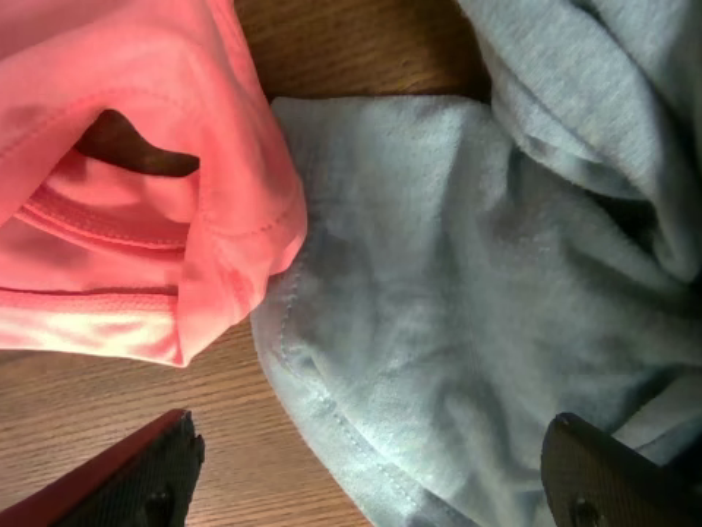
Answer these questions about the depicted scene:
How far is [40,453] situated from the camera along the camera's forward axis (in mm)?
158

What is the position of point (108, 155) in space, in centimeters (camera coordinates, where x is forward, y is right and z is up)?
(13.0, -6.5, 2.9)

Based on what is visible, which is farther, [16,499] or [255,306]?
[16,499]

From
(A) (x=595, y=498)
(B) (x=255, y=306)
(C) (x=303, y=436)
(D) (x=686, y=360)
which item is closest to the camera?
(A) (x=595, y=498)

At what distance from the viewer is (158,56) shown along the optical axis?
0.10 meters

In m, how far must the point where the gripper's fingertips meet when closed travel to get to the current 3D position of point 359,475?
0.06

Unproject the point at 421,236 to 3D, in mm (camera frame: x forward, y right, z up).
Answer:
(124, 19, 7)

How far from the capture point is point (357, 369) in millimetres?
129

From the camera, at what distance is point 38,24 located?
0.400 ft

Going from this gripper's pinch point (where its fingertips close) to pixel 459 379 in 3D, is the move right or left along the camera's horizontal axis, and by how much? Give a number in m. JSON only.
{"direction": "right", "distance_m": 0.026}

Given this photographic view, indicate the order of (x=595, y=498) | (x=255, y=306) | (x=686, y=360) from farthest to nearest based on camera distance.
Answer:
(x=255, y=306)
(x=686, y=360)
(x=595, y=498)

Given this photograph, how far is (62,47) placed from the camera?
9.8 cm

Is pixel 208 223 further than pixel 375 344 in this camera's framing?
No

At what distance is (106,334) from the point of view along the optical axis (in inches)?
5.54

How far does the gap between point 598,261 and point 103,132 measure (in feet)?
0.42

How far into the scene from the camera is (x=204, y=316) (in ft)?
0.41

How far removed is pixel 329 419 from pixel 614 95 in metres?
0.11

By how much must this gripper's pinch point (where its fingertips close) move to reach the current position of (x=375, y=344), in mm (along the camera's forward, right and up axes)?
(34, 3, 13)

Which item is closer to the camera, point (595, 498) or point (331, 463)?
point (595, 498)

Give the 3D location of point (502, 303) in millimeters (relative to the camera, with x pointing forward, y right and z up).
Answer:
(116, 38, -10)

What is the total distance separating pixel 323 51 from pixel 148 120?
4.5cm

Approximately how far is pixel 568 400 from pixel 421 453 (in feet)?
0.15

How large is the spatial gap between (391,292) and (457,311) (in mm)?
18

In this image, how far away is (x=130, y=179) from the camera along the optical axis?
0.13 meters

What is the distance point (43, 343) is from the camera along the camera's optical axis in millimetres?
145

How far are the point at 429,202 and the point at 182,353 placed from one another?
0.08 metres

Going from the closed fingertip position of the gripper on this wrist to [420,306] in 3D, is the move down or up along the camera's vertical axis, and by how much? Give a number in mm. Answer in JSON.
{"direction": "up", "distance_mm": 23}
